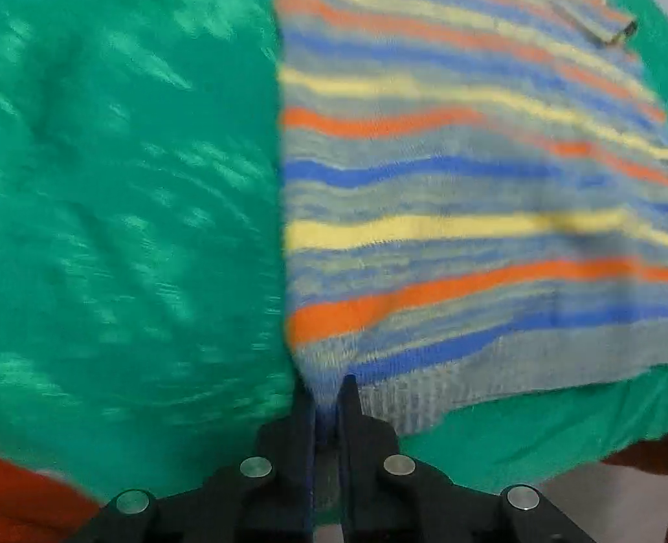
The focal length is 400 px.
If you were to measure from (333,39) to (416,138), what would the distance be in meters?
0.07

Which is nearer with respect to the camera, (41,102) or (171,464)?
(171,464)

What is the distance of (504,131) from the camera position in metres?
0.18

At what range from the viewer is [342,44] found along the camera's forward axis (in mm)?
178

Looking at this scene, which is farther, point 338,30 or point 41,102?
point 338,30

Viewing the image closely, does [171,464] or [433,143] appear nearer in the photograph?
[171,464]

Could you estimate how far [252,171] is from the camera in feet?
0.48

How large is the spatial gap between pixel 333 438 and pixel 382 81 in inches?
6.16

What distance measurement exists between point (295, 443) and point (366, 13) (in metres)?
0.21

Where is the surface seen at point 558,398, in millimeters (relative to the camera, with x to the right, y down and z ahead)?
(103, 57, 155)

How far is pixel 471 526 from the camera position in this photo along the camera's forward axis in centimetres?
6.5

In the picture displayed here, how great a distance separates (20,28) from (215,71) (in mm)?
134

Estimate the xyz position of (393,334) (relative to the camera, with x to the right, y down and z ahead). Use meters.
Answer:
(0.021, 0.022, 0.138)

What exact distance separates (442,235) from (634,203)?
0.15 m

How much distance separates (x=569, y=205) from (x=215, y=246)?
0.548 ft

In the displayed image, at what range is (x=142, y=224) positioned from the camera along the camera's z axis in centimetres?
12.9

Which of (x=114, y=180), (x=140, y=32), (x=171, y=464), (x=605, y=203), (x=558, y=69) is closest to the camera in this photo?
(x=171, y=464)

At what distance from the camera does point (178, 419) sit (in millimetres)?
114

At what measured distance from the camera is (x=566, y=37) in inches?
9.56

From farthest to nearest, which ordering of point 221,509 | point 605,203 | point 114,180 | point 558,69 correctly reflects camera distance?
point 558,69 → point 605,203 → point 114,180 → point 221,509

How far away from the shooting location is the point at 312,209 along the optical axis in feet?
0.48

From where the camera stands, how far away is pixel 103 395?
4.27 inches

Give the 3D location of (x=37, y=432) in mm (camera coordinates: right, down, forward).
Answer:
(-97, 52, 97)
